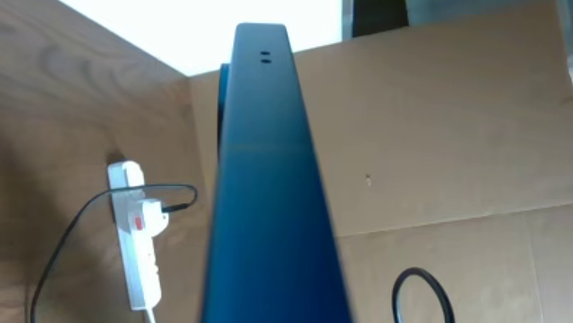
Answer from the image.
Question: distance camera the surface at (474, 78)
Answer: Around 96.4 centimeters

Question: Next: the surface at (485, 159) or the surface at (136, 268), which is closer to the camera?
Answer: The surface at (136, 268)

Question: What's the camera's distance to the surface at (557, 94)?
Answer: Around 93.8 centimeters

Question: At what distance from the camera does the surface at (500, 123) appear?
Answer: Around 95.8 centimeters

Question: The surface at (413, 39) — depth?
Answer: Around 98.4 centimeters

